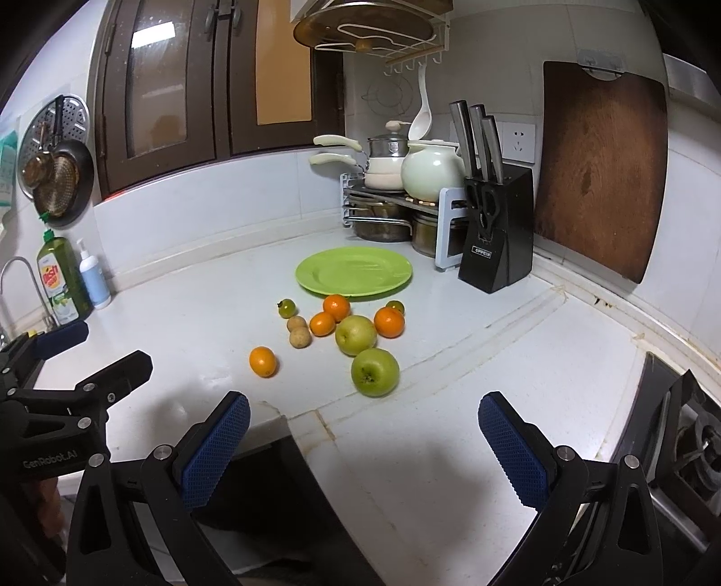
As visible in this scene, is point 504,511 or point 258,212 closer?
point 504,511

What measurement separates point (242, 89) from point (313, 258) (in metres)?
0.559

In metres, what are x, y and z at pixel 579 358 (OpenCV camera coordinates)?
(0.315, 0.070, 0.315)

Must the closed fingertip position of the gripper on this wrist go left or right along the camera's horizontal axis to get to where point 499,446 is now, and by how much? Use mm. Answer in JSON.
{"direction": "right", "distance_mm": 49}

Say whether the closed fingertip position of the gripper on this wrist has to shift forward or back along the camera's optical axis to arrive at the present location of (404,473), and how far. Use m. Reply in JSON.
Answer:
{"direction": "forward", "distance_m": 0.083}

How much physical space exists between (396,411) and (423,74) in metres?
0.703

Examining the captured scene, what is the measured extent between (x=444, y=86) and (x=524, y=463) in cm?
82.3

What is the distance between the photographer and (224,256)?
2.196 ft

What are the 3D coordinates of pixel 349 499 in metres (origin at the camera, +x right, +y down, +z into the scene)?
(-0.012, 0.157, 0.193)

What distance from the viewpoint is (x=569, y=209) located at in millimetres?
405

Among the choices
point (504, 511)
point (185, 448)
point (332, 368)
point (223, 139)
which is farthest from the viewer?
point (223, 139)

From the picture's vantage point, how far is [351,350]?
32.9 cm

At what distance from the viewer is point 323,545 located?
0.164 meters

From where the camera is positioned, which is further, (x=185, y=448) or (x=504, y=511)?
(x=504, y=511)

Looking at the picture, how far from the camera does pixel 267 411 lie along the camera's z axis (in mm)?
270

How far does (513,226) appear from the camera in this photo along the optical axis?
415mm

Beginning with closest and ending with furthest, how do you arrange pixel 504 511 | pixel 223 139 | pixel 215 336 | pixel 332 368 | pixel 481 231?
pixel 504 511 → pixel 332 368 → pixel 215 336 → pixel 481 231 → pixel 223 139

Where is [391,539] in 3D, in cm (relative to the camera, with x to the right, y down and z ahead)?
(2.1, 17.7, 16.0)

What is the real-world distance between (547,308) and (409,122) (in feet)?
1.918

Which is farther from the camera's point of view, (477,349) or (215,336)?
(215,336)

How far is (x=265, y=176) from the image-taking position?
0.654 metres

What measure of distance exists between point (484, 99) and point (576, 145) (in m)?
0.266

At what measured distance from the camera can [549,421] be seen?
238 mm

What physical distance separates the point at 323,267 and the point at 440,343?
304mm

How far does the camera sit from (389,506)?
186 millimetres

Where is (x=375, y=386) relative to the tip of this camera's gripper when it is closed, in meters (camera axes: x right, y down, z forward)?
(0.009, 0.039, 0.139)

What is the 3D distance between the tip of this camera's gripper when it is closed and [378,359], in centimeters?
14.6
